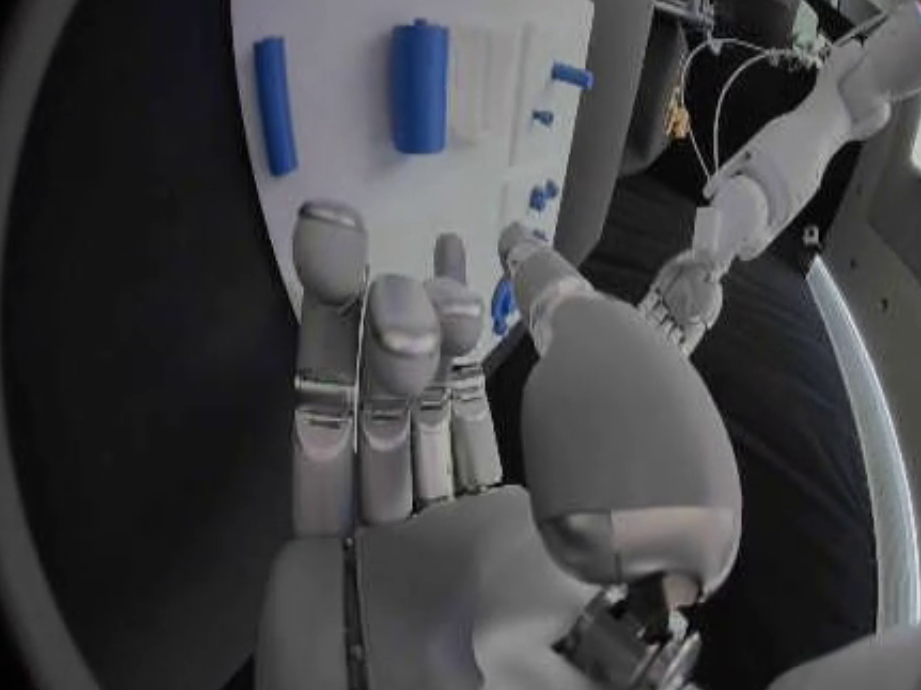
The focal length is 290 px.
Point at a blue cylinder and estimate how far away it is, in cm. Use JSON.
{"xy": [422, 48], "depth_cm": 12.1}
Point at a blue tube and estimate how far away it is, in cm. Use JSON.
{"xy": [272, 112], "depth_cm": 9.3}
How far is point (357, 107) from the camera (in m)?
0.135
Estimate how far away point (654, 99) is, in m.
1.082
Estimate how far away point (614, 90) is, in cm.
45.0
